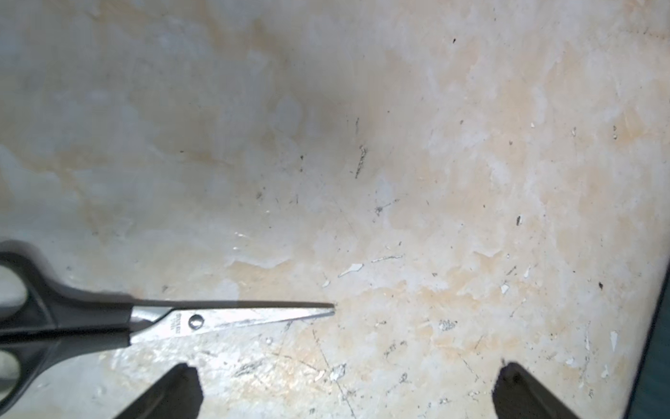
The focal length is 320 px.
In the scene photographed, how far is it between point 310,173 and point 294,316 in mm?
67

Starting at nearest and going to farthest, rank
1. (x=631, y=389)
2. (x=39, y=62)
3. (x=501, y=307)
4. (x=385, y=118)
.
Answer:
1. (x=39, y=62)
2. (x=385, y=118)
3. (x=501, y=307)
4. (x=631, y=389)

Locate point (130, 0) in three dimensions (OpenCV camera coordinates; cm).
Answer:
(-7.9, -7.6, 12.7)

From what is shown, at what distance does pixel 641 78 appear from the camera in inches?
9.75

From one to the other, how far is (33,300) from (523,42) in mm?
279

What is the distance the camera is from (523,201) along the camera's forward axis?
0.216 meters

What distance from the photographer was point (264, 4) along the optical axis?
143 mm

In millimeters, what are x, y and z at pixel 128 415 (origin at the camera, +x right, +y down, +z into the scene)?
(-46, 43, 77)

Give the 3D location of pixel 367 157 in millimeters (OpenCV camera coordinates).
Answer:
(18, -26, 170)

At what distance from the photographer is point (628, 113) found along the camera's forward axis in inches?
9.71

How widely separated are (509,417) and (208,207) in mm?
131

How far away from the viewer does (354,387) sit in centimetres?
18.6

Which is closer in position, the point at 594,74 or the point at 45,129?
the point at 45,129

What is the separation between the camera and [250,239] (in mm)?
155

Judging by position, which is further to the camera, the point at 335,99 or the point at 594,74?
the point at 594,74

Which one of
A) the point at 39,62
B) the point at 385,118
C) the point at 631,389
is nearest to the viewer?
the point at 39,62

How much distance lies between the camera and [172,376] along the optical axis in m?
0.090

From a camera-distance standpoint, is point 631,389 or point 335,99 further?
point 631,389

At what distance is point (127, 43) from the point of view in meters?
0.129

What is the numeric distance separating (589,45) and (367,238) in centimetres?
21.9

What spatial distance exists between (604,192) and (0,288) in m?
0.367

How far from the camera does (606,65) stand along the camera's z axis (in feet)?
0.754

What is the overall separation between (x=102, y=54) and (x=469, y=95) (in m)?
0.181
